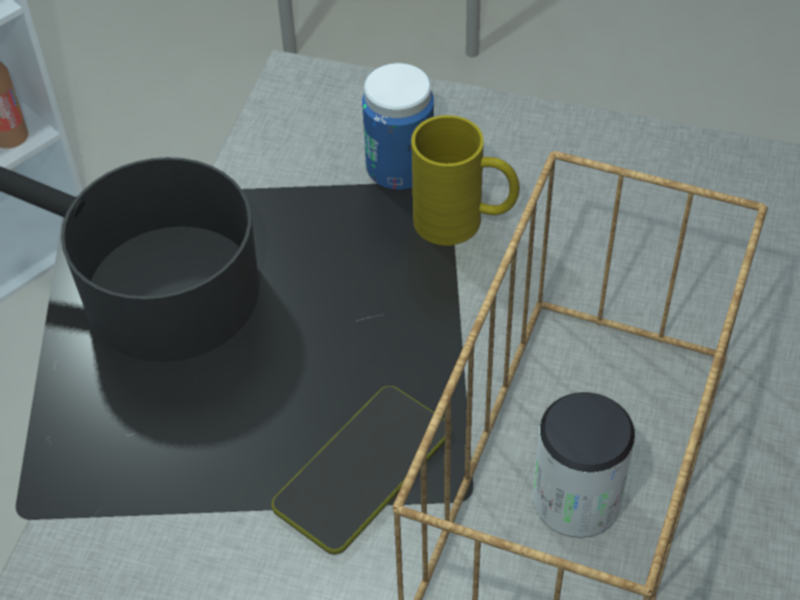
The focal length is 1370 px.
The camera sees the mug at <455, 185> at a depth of 4.1 ft.
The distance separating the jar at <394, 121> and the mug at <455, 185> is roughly 0.3 ft.
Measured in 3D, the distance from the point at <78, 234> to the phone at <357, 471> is 1.1 ft.
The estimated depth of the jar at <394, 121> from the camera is 4.3 ft.
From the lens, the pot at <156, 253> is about 4.3 ft away.
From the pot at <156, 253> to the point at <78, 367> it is 0.5 ft.
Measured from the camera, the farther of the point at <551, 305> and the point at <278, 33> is the point at <278, 33>.
